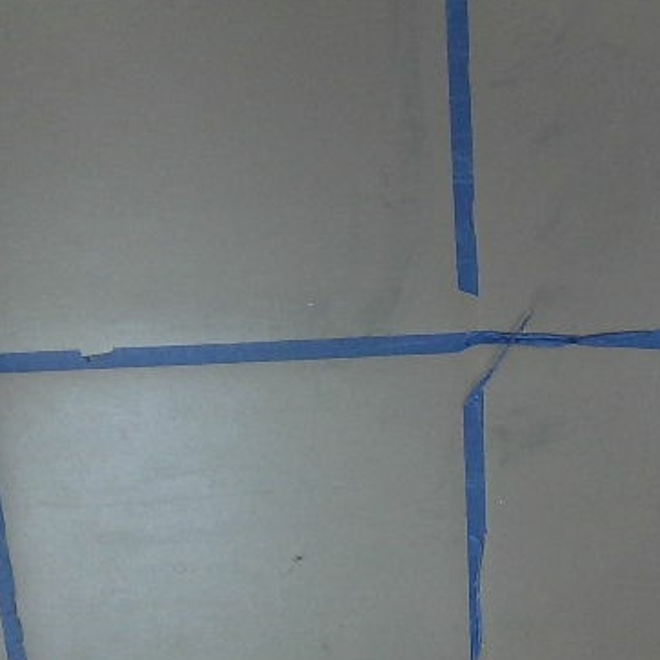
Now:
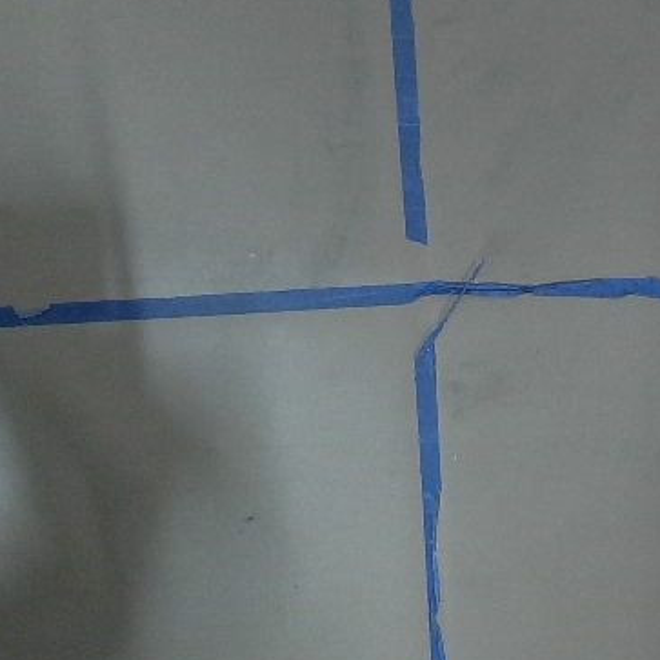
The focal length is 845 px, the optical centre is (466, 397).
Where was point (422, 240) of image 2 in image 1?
[473, 292]
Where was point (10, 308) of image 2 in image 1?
[75, 351]
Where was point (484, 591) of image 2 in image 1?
[526, 634]
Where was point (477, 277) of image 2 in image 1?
[525, 327]
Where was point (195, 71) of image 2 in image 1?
[260, 129]
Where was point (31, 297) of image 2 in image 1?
[96, 341]
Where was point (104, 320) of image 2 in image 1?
[165, 364]
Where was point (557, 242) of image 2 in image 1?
[604, 295]
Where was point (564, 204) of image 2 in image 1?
[612, 258]
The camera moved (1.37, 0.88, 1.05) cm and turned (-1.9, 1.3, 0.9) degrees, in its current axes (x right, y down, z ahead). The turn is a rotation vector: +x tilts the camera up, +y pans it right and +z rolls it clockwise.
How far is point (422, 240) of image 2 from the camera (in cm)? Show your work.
In image 1: (473, 292)
Lens distortion: small
Corrected for the turn = (473, 292) rotated by (1.9, -1.3, -0.9) degrees = (452, 263)
Parallax in x = 452 - 422 = 30 px
Pixels from centre = 452 - 466 = -14 px
Depth = (focal length * move right - pixels from centre * move ahead) / parallax = (845 * 1.37 - (-14) * 1.05) / 30 = (1157.65 - (-14.7)) / 30 = 1172.35 / 30 = 39.1 cm
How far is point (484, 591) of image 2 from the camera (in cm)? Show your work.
In image 1: (526, 634)
Lens distortion: small
Corrected for the turn = (526, 634) rotated by (1.9, -1.3, -0.9) degrees = (510, 603)
Parallax in x = 510 - 484 = 26 px
Pixels from centre = 510 - 466 = 44 px
Depth = (focal length * move right - pixels from centre * move ahead) / parallax = (845 * 1.37 - 44 * 1.05) / 26 = (1157.65 - 46.2) / 26 = 1111.45 / 26 = 42.7 cm
